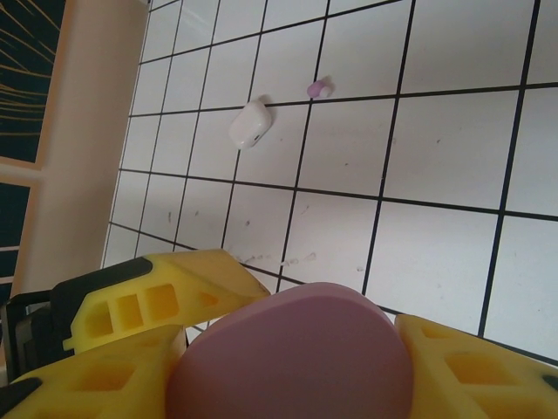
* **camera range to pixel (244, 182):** 438 mm
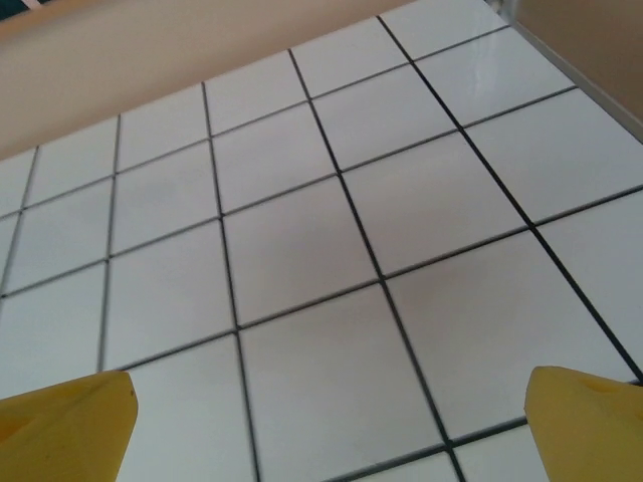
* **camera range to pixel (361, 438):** 208 mm
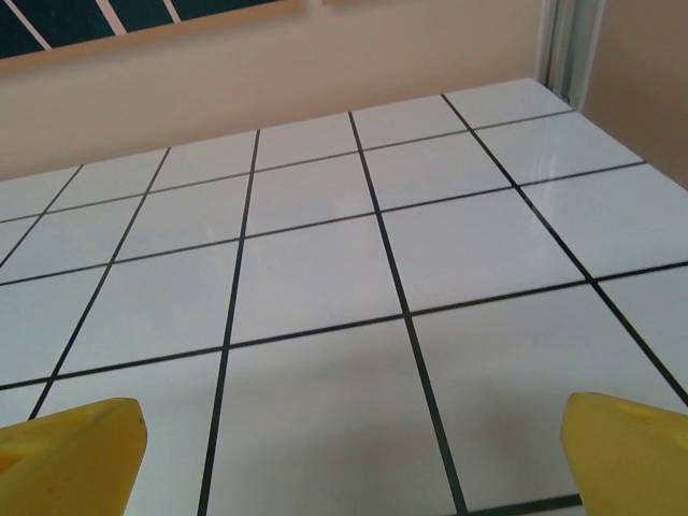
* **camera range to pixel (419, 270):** 252 mm
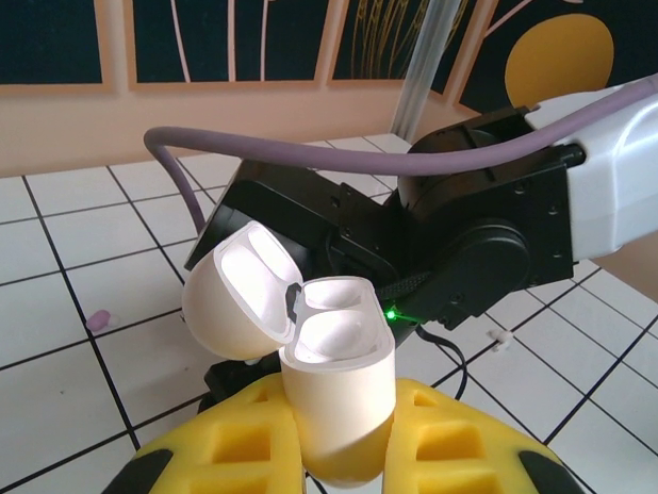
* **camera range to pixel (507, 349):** 476 mm
